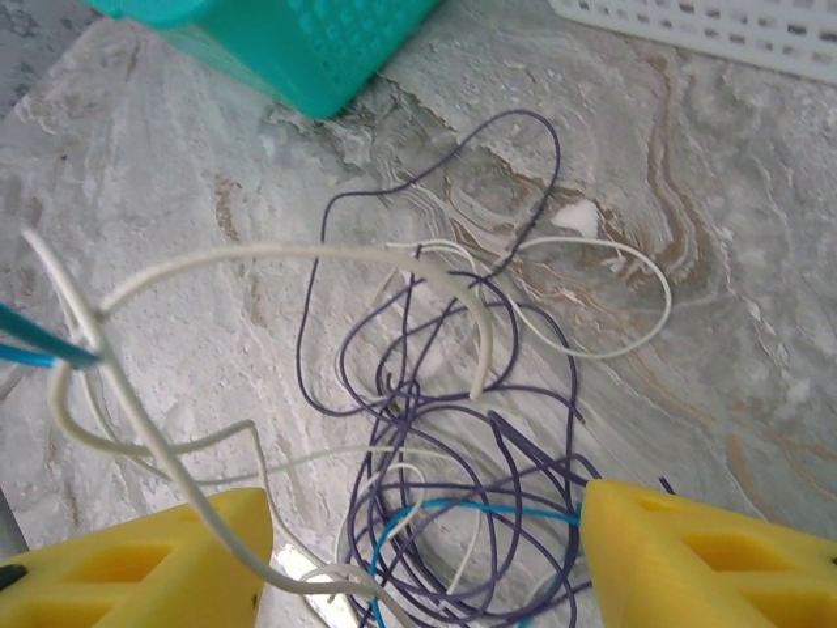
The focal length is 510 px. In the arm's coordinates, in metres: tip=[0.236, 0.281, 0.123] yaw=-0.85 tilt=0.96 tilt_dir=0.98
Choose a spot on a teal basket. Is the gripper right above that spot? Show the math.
Teal basket: pixel (309, 52)
Going straight down, the gripper lands at: (527, 538)
Gap right in the picture ≈ -0.074 m
Gap up in the picture ≈ 0.221 m
Picture right, in the arm's axes = (cos(yaw), sin(yaw)) = (cos(-0.85), sin(-0.85)) = (0.660, -0.751)
Picture up, in the arm's axes = (-sin(yaw), cos(yaw)) = (0.751, 0.660)
Move = gap right · picture right + gap up · picture up = -0.074 · (0.660, -0.751) + 0.221 · (0.751, 0.660) = (0.117, 0.201) m
Goal = tip + move = (0.236, 0.281) + (0.117, 0.201) = (0.353, 0.482) m
Distance to move = √(0.117² + 0.201²) = 0.233 m
Lined up (within 0.02 m)? 0.233 ≥ 0.02, so no
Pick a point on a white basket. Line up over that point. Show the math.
White basket: pixel (789, 35)
Going straight down, the gripper lands at: (527, 538)
Gap right in the picture ≈ 0.122 m
Gap up in the picture ≈ 0.167 m
Picture right, in the arm's axes = (cos(yaw), sin(yaw)) = (cos(-0.85), sin(-0.85)) = (0.660, -0.751)
Picture up, in the arm's axes = (-sin(yaw), cos(yaw)) = (0.751, 0.660)
Move = gap right · picture right + gap up · picture up = 0.122 · (0.660, -0.751) + 0.167 · (0.751, 0.660) = (0.206, 0.019) m
Goal = tip + move = (0.236, 0.281) + (0.206, 0.019) = (0.442, 0.300) m
Distance to move = √(0.206² + 0.019²) = 0.207 m
Already lined up (within 0.02 m)? 0.207 ≥ 0.02, so no
